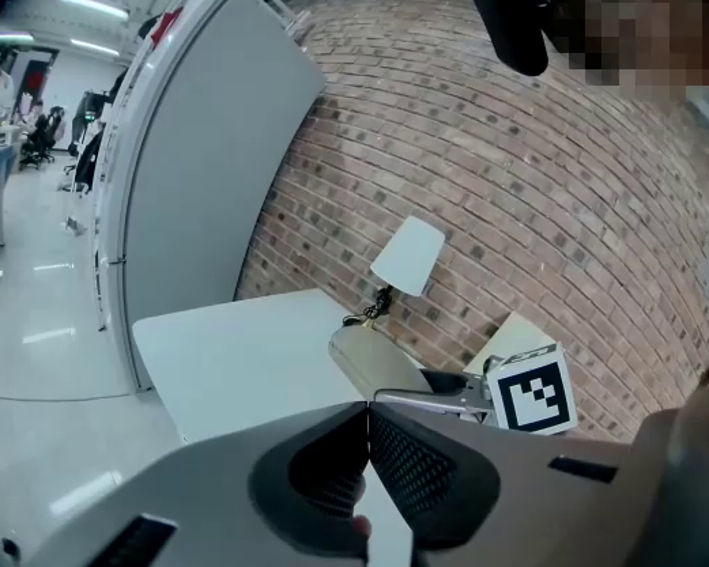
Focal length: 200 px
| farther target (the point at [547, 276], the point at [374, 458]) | the point at [547, 276] |
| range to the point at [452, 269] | 0.601 m |
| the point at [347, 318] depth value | 0.657 m |
